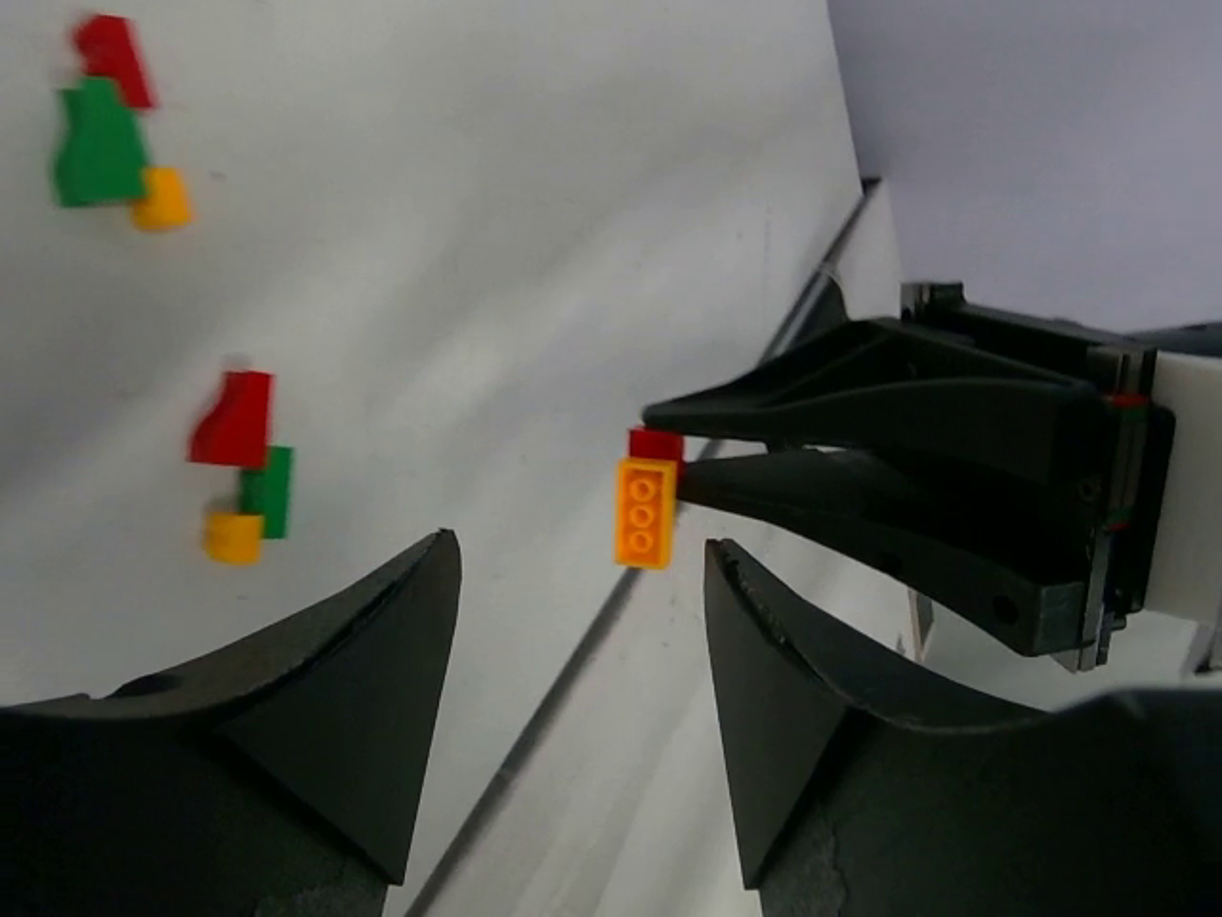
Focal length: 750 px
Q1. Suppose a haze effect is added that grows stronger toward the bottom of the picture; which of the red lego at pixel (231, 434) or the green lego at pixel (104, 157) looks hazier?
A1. The red lego

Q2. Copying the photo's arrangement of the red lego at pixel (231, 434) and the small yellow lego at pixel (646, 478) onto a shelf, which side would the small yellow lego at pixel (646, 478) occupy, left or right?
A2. Right

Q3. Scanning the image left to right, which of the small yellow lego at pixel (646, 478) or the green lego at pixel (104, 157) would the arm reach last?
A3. The small yellow lego

